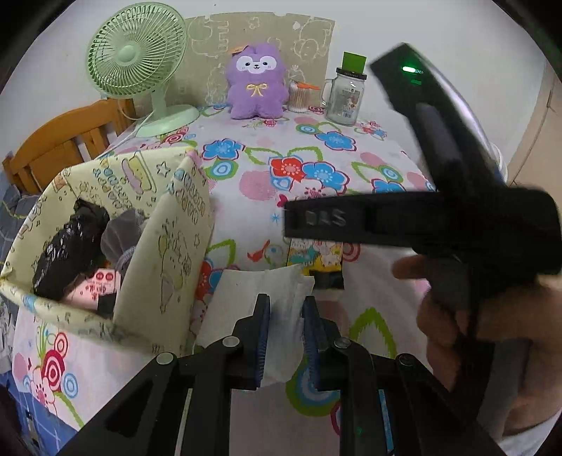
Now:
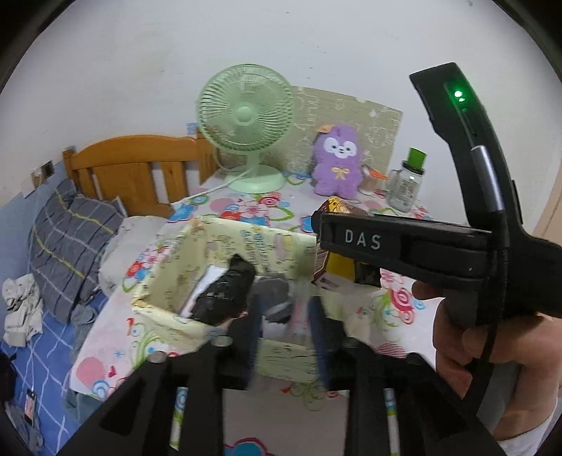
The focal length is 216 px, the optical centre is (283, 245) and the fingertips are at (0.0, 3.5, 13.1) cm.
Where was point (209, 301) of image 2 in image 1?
[48, 264]
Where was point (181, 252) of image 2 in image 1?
[42, 215]
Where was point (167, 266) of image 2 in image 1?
[27, 236]
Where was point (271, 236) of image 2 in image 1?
[119, 165]
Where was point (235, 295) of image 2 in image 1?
[70, 250]
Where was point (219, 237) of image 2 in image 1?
[80, 187]
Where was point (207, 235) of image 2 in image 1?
[72, 189]
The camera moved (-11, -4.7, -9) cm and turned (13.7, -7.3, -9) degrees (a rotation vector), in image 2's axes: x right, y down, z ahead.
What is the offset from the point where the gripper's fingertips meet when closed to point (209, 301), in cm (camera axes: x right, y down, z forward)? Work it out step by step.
Same point in image 1: (48, 264)
Lens distortion: too large to triangulate
Estimated depth ≈ 20.3 cm
Right of the camera ≈ -7.4 cm
Down from the camera ≈ 5.7 cm
Offset = (right, down, depth) − fingertips = (-7.4, 5.7, 20.3) − (0.0, 3.5, 13.1) = (-7.4, 2.2, 7.2) cm
Would the fingertips close on that exact spot? no
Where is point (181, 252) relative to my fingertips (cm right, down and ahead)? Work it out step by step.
Same point in image 1: (42, 215)
Lens distortion: too large to triangulate
Estimated depth ≈ 24.8 cm
Right of the camera ≈ -12.6 cm
Down from the camera ≈ 0.9 cm
Offset = (right, down, depth) − fingertips = (-12.6, 0.9, 24.8) − (0.0, 3.5, 13.1) = (-12.6, -2.6, 11.7) cm
Would the fingertips close on that exact spot? no
